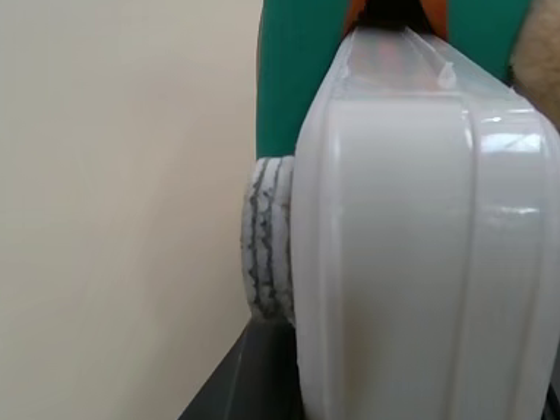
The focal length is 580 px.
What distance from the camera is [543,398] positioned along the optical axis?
5.4 cm

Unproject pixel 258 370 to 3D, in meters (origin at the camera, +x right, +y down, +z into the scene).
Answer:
(-0.002, 0.018, 0.065)

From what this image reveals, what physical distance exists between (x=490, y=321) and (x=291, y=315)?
0.02 metres

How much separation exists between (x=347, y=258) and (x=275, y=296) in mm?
16

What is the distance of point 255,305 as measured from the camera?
0.07 m

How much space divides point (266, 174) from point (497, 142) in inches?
1.04

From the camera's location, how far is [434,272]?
0.05 meters

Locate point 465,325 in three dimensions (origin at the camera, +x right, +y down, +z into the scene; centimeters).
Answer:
(1.8, 1.1, 5.2)

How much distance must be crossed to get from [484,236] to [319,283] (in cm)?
1.6

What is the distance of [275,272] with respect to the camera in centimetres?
6.6

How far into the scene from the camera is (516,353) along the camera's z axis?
52 mm

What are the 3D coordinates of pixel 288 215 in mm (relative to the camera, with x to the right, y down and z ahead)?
(1, 1, 65)

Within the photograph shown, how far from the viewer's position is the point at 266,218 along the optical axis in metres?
0.07

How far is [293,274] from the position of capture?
59mm

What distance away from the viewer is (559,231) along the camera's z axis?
52mm

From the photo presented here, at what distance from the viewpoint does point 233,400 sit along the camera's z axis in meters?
0.06
